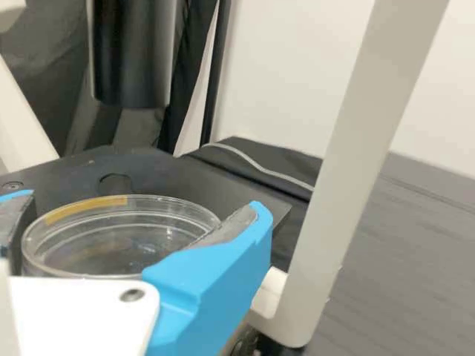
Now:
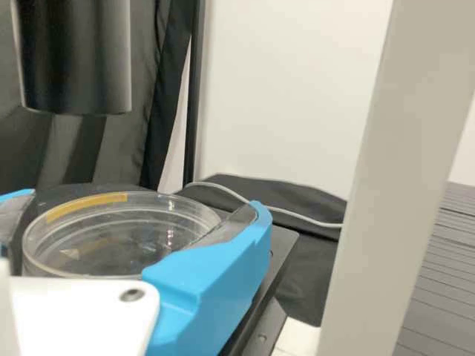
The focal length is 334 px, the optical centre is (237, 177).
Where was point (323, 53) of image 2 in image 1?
[339, 81]
